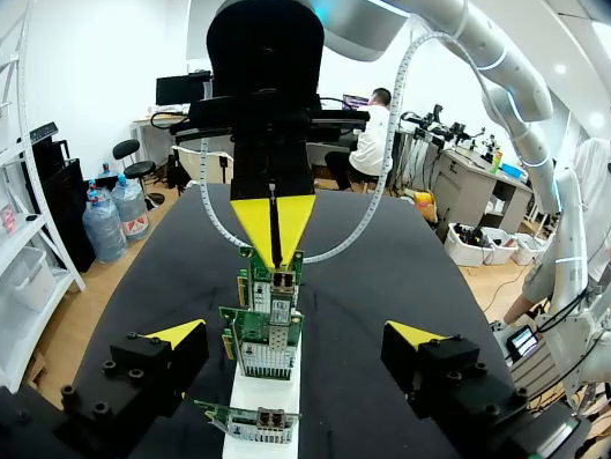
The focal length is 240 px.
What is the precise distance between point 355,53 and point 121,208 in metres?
1.731

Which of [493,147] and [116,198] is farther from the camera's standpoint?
[493,147]

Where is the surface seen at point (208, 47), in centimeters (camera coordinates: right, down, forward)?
(-5.4, -10.5, 10.3)

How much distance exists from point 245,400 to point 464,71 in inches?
146.54

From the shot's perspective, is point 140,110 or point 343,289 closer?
point 343,289

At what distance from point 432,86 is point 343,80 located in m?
1.162

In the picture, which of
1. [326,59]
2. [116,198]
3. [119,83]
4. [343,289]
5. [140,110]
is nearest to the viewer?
[343,289]

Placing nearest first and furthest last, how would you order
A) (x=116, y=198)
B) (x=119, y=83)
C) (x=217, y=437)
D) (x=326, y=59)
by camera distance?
1. (x=217, y=437)
2. (x=116, y=198)
3. (x=119, y=83)
4. (x=326, y=59)

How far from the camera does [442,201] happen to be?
6.119 ft

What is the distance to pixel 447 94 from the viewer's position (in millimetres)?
2393

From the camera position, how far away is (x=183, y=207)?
55.4 centimetres

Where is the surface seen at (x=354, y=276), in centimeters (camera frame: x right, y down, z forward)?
(8.7, 8.4, 42.5)

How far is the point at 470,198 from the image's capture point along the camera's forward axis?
164.5 cm

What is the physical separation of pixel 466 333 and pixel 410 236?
0.940ft

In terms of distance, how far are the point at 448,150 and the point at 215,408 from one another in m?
2.283

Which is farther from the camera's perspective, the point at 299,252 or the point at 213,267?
the point at 213,267

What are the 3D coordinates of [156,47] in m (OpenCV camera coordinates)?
(-1.775, -2.246, 1.919)

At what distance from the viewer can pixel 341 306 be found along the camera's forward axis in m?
0.367

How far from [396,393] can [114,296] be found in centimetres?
45.5

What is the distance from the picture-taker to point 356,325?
338 mm

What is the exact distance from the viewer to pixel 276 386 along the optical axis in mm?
244

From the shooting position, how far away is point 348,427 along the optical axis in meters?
0.209

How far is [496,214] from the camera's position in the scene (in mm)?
1797
